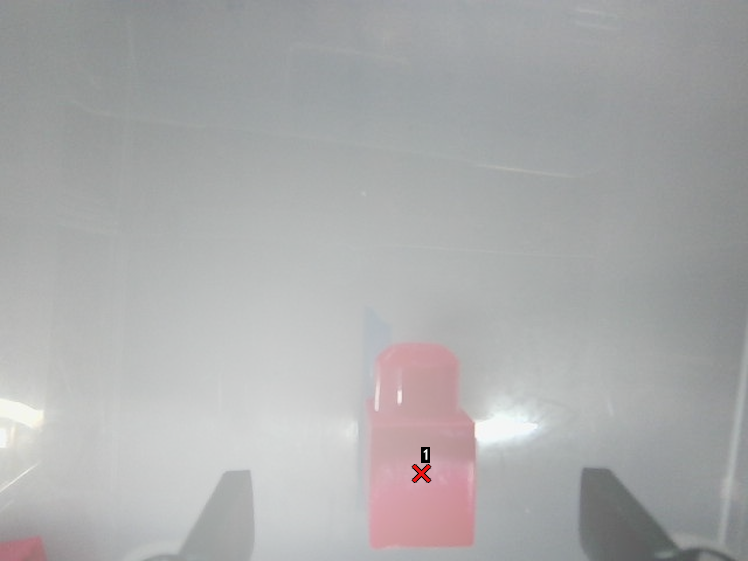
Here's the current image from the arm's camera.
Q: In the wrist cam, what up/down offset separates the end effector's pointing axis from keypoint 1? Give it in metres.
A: Up 0.003 meters
